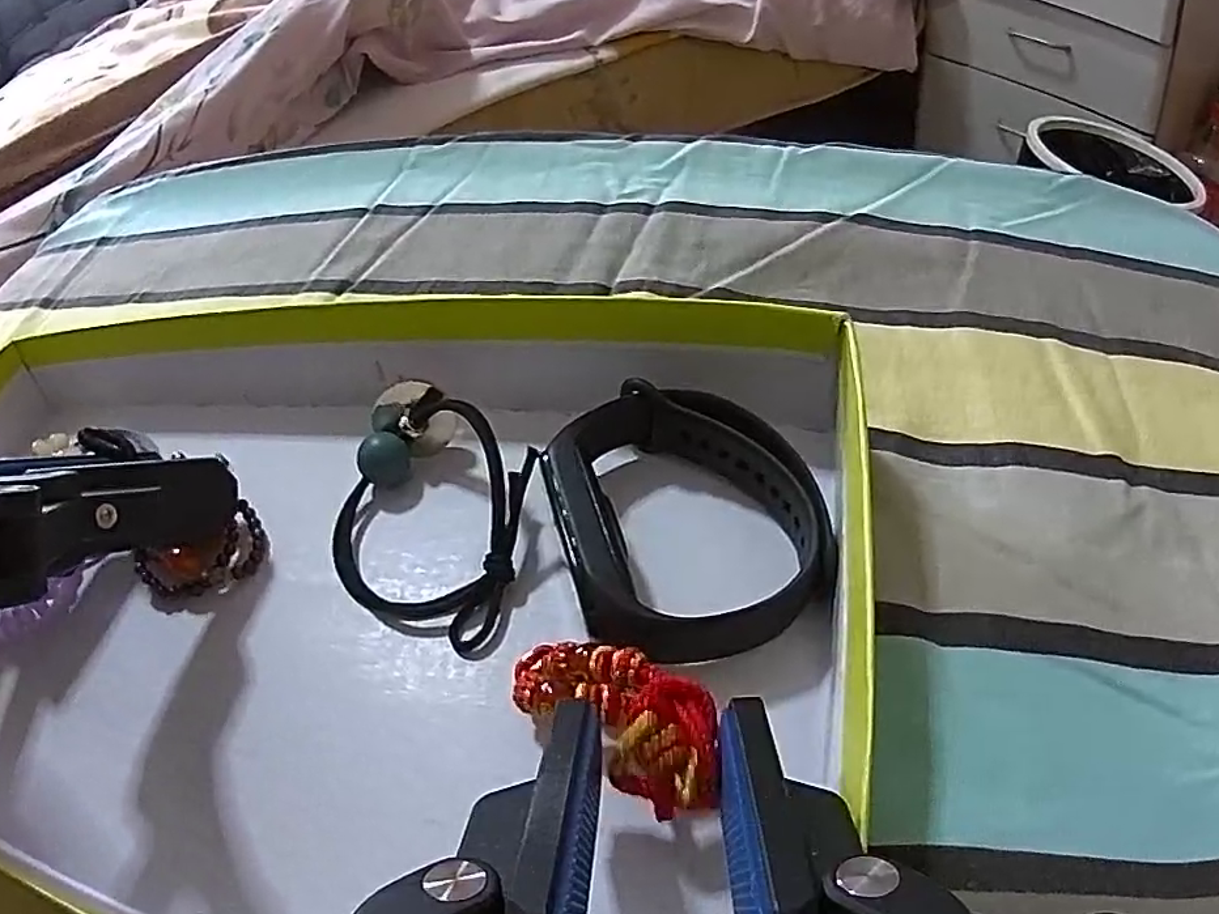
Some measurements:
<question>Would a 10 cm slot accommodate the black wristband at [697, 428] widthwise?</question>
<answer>yep</answer>
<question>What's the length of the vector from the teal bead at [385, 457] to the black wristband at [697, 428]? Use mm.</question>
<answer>approx. 74 mm</answer>
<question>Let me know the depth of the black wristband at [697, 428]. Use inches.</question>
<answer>approx. 6.9 in</answer>
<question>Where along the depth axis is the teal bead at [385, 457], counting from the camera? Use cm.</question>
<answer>approx. 18.5 cm</answer>
